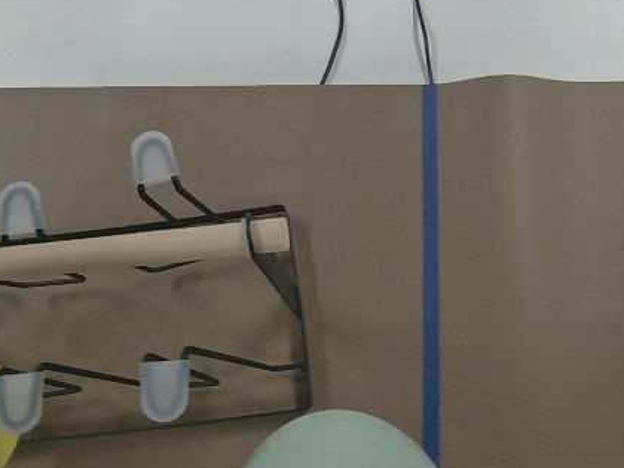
Taking depth into account, what's the distance between the spot at x=400, y=51 and the spot at x=48, y=179 in centimeters? A rough figure will do. -> 31 cm
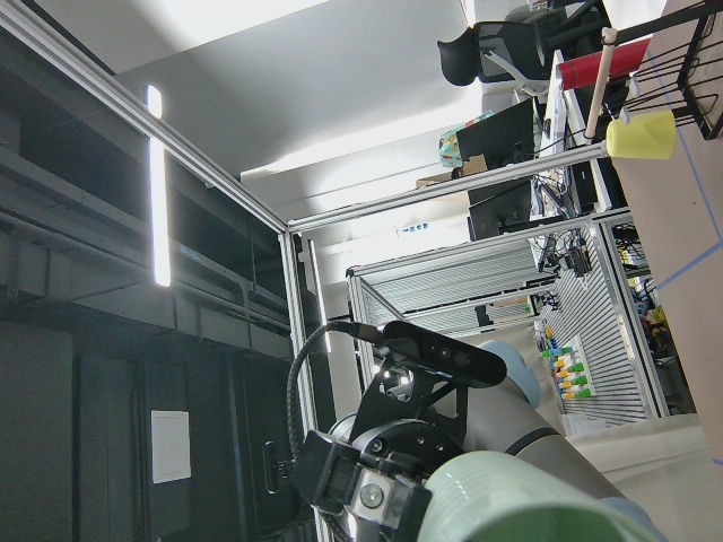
Taking depth into account, what's the distance between the spot at x=677, y=481 and the spot at x=620, y=326 in centimeters? A rough figure will do. -> 52 cm
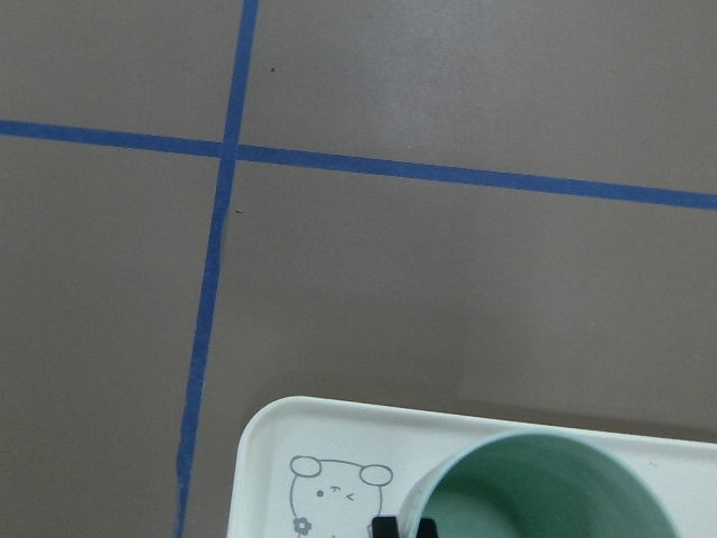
Taking depth into account, what's the distance between the spot at x=77, y=138 and the spot at x=636, y=139 in centimeters? A rough figure will do. -> 36 cm
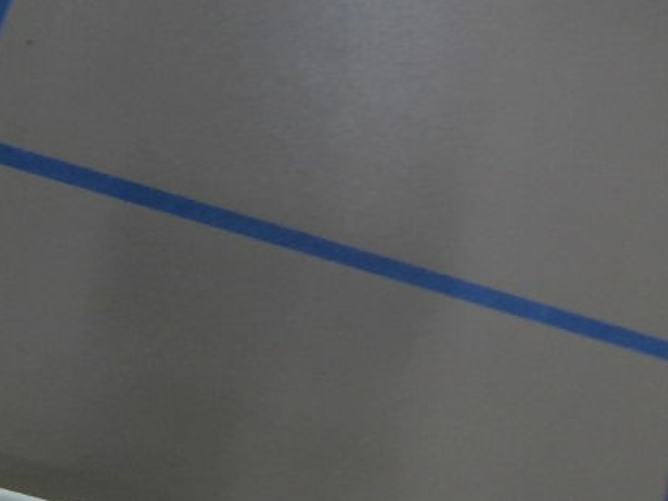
Taking depth into account, what's the distance between the spot at x=174, y=239 and the spot at x=659, y=21 in centimeters? A rough figure will do. -> 31 cm
